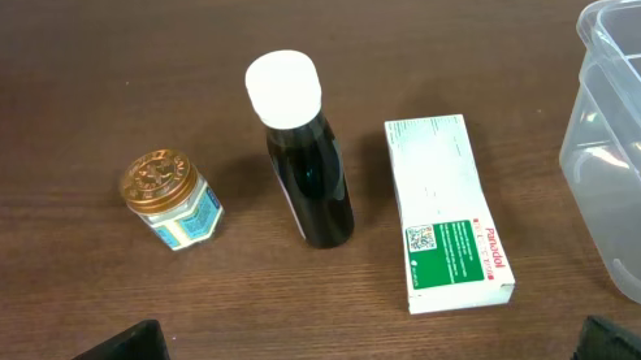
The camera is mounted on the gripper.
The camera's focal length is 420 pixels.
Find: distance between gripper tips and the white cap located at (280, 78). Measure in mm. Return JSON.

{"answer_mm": 119}

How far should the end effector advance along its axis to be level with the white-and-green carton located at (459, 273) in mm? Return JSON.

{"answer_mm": 93}

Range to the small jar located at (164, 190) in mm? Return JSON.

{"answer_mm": 224}

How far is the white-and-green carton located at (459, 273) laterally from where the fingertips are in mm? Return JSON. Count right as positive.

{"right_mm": 40}

